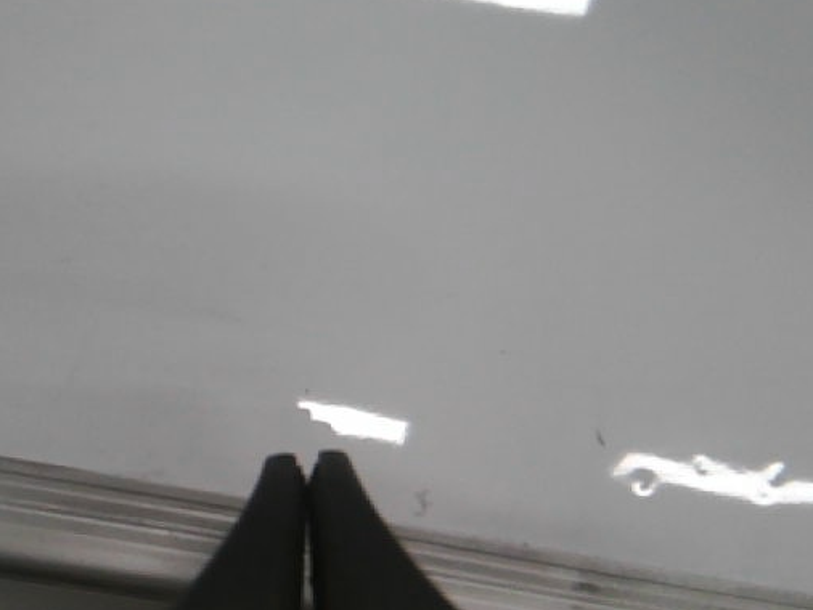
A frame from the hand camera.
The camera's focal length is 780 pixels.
the board at (275,166) from fingertips, gripper axes (centimetres) = 0.7 to the left, 3.9 up and 6.3 forward
